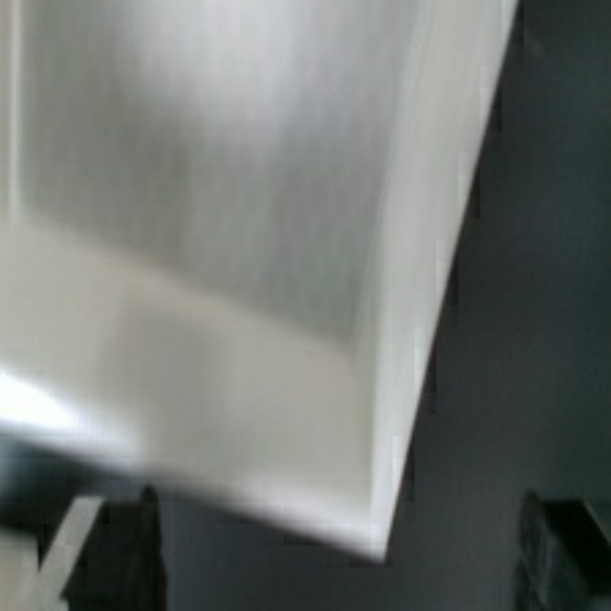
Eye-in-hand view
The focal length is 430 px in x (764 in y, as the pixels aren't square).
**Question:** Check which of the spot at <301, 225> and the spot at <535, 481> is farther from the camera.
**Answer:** The spot at <535, 481>

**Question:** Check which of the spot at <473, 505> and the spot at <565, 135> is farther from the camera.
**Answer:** The spot at <473, 505>

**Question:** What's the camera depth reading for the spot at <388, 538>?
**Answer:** 14.6 centimetres

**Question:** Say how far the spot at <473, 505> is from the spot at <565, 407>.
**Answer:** 3.4 centimetres

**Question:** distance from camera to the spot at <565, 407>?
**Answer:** 13.7 centimetres

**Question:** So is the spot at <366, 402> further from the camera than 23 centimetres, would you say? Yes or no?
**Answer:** No

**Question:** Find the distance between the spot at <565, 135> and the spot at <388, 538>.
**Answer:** 8.8 centimetres

